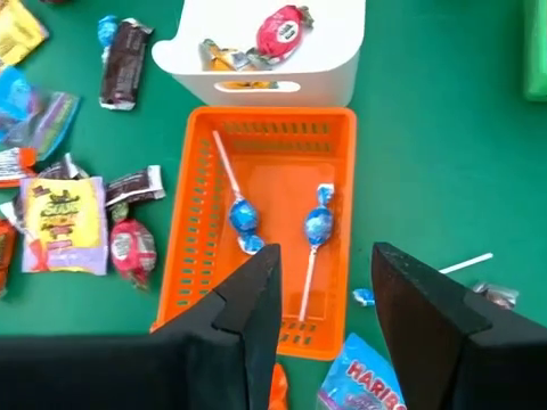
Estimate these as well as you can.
(1) For the orange tray near column 182, row 228 and the spot at pixel column 499, row 342, which is farther from the camera? Reply in plain English.
Solution: I think the orange tray near column 182, row 228.
(2) From this vantage point, how far off is the spot at pixel column 394, row 390? No need to be exact. Reply in plain English.
Solution: Somewhere near 23 cm.
(3) Compute the depth of the spot at pixel column 321, row 388 in camera coordinates. No need to be exact. Reply in plain English.
Solution: Depth: 24 cm.
(4) Could you estimate how far the spot at pixel column 409, row 223 is from the camera? No need to be exact. Reply in plain English.
Solution: 27 cm.
(5) how far away is the spot at pixel column 292, row 158 from the camera in this shot
No need to be exact. Reply in plain English.
Solution: It's about 29 cm away.
(6) Say whether the spot at pixel column 180, row 239 sits closer to the lens than the spot at pixel column 84, row 247 does. True or false?
Solution: True.
(7) Tell me the distance between the spot at pixel column 499, row 342 and the orange tray near column 182, row 228. No need to be exact. Reply in plain English.
Solution: The distance is about 21 cm.
